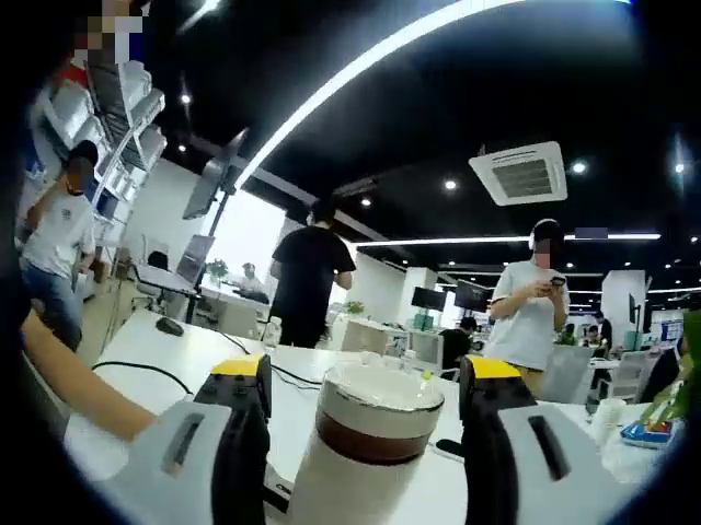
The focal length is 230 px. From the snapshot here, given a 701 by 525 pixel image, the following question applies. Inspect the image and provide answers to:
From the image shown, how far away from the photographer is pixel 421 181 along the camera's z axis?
320.8 centimetres

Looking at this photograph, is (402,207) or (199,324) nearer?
(199,324)

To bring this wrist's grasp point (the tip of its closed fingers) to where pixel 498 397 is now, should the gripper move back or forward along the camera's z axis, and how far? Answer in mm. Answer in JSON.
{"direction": "back", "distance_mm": 67}

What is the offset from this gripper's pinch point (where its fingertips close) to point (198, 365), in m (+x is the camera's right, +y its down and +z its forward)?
(-0.407, 0.215, 0.273)

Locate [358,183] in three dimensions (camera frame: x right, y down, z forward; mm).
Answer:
(-72, -1161, 3667)

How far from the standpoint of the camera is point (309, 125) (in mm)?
2614

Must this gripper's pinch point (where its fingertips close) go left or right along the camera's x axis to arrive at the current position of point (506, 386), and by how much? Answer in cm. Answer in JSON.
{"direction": "right", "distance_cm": 4.5}

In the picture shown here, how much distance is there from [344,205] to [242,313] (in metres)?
2.869

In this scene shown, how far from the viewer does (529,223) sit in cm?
311.0

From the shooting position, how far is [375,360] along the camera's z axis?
0.859m

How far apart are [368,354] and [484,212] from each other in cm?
335.4

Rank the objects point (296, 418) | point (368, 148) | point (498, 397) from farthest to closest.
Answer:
point (368, 148) → point (296, 418) → point (498, 397)

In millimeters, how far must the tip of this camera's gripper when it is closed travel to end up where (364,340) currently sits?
3816

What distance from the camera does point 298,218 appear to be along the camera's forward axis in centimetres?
497.6

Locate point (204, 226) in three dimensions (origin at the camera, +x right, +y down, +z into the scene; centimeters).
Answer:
(-299.3, -50.8, 358.1)

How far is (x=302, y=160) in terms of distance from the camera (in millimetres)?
3397

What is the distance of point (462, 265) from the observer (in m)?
5.639

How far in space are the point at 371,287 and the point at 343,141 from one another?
4.061m

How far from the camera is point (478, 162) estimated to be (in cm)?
200.5

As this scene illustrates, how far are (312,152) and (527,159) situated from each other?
2.843 m

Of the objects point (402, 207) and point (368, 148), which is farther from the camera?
point (402, 207)

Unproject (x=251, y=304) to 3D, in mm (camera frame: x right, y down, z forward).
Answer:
(-1111, 506, 2065)

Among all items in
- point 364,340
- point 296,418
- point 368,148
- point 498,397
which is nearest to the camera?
point 498,397

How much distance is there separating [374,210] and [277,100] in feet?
9.201

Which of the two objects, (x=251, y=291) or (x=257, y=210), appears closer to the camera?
(x=251, y=291)

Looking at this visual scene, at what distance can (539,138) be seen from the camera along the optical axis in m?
1.658

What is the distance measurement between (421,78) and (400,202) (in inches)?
96.63
